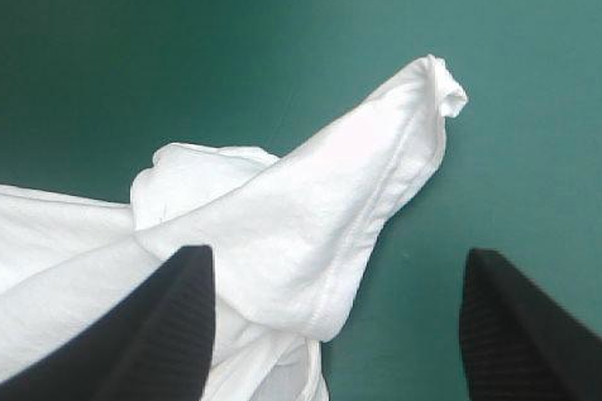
I need the distance between the fingertips and the cloth seen at (27, 265). Give it in centimetres. Number only.
33.5

